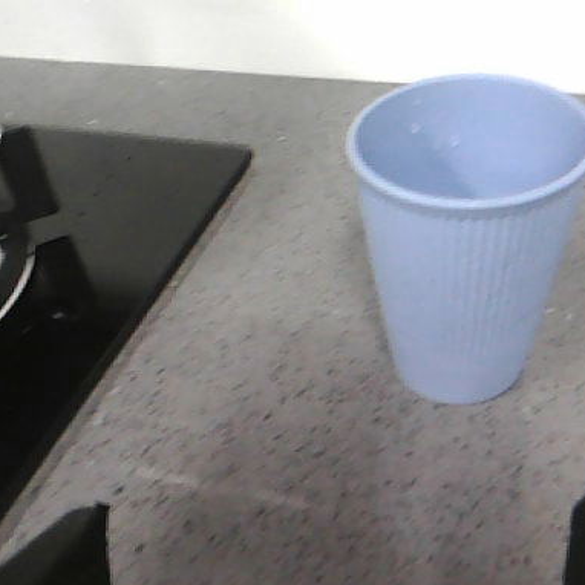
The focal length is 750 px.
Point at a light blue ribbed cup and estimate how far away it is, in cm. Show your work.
Location: (472, 164)
Endpoints: (396, 364), (496, 75)
Apparent size = sqrt((496 - 396)**2 + (364 - 75)**2) = 306 px
Physical size ~ 11.4 cm
Depth = focal length * physical size / apparent size = 750 * 11.4 / 306 = 27.9 cm
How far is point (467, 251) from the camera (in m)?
0.231
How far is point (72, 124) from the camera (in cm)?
49.1
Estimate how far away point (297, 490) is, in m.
0.280
